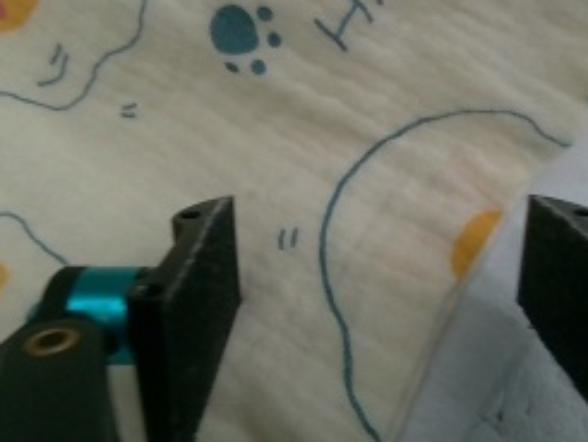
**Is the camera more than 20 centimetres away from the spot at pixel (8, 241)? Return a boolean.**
false

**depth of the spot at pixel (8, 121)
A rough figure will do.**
Looks like 11 centimetres.

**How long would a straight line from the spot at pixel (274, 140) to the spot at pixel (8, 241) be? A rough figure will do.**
About 5 centimetres apart.

